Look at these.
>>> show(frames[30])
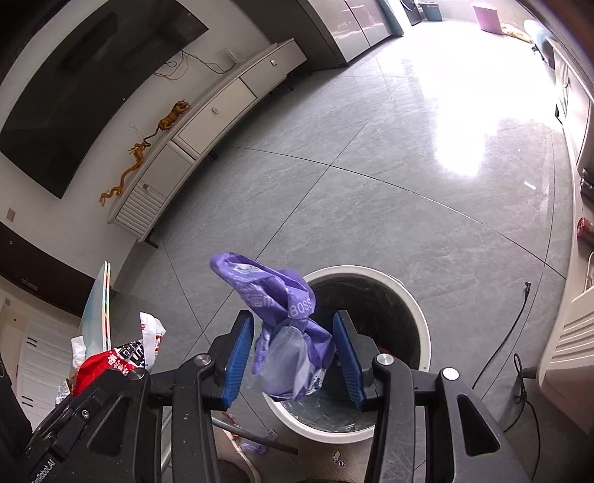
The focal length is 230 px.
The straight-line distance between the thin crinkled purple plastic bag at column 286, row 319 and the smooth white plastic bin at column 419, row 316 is 8 inches.
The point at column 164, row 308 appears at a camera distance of 41 inches.
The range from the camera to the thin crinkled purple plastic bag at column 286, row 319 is 4 inches.
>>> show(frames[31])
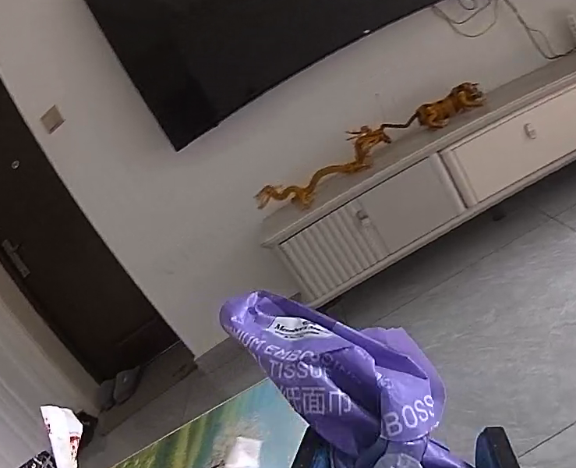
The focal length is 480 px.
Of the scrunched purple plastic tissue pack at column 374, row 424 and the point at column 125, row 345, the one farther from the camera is the point at column 125, row 345.
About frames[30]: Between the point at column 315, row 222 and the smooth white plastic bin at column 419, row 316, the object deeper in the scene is the point at column 315, row 222.
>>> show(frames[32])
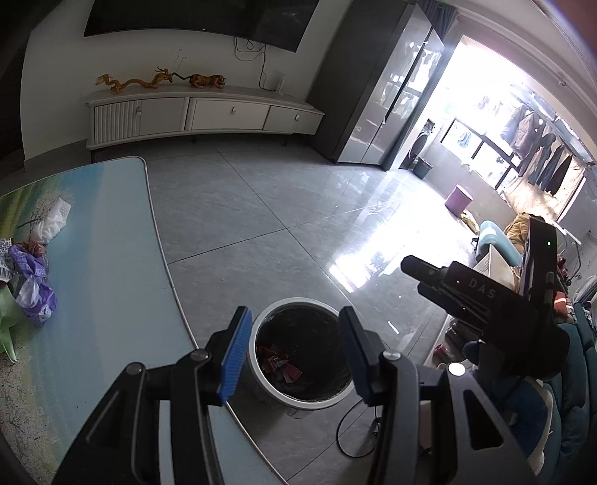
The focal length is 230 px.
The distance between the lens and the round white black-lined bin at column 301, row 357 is 23 inches.
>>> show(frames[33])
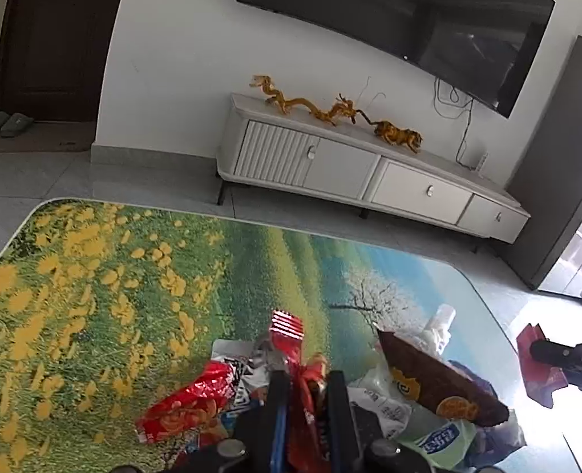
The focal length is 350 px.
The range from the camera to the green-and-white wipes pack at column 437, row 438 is 7 inches.
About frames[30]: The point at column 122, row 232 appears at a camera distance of 54 inches.
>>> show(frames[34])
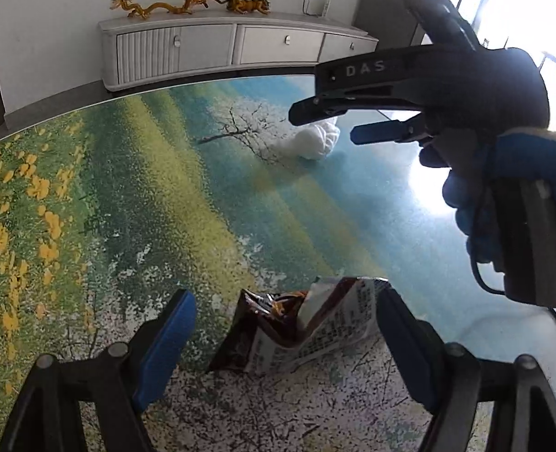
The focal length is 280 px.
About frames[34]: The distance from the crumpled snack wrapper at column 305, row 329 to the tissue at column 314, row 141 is 6 inches.
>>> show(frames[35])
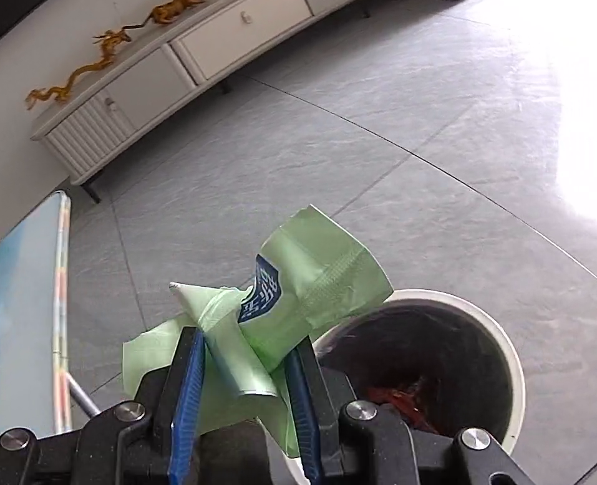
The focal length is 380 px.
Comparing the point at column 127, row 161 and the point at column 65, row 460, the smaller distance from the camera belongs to the point at column 65, row 460.
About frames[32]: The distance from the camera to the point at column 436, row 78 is 63 inches.
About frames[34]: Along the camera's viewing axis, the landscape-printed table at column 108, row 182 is 7 inches out.
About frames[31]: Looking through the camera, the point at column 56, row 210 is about 98 inches away.
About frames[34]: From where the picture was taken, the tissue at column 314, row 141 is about 8 inches away.
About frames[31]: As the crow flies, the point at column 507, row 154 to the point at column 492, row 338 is 27 inches.
